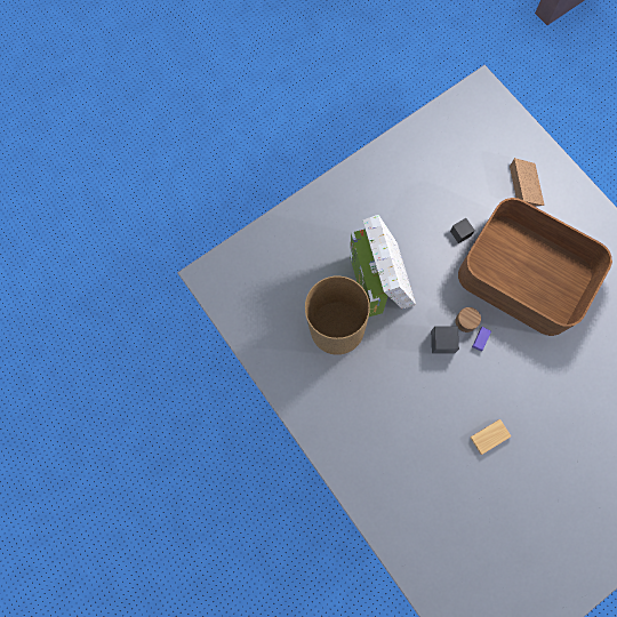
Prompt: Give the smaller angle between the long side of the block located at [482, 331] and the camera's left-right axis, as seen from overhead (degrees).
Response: 63

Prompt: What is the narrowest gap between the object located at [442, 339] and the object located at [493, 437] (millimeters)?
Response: 140

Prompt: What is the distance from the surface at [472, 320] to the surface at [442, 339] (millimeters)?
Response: 70

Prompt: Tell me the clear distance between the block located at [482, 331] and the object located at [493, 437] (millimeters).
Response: 125

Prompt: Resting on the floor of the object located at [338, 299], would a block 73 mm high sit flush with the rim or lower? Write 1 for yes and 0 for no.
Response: 1

